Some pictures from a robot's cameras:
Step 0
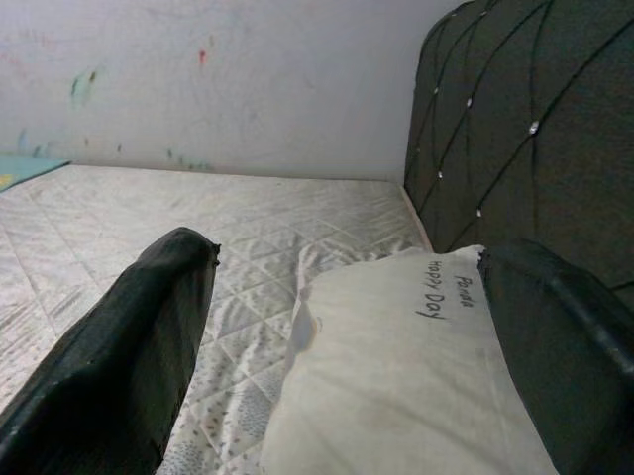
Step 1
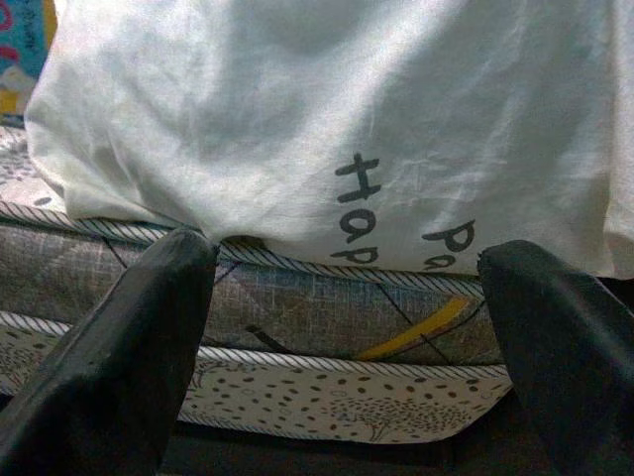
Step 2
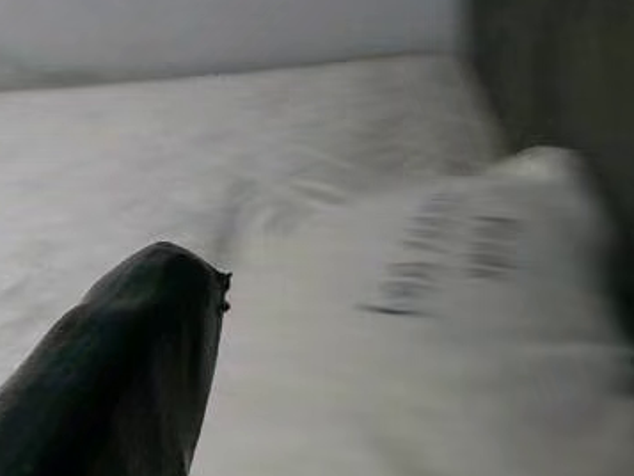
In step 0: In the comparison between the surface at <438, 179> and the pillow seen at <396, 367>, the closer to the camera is the pillow seen at <396, 367>.
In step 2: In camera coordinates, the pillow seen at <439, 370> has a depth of 12.9 inches.
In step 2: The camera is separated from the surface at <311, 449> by 12.0 inches.
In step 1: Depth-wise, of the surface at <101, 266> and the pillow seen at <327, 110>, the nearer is the pillow seen at <327, 110>.
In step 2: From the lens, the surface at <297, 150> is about 38.8 inches away.
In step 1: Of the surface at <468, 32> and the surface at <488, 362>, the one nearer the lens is the surface at <468, 32>.
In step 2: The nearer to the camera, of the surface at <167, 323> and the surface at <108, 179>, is the surface at <167, 323>.
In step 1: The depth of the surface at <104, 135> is 7.2 inches.
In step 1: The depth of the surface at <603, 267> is 7.2 inches.
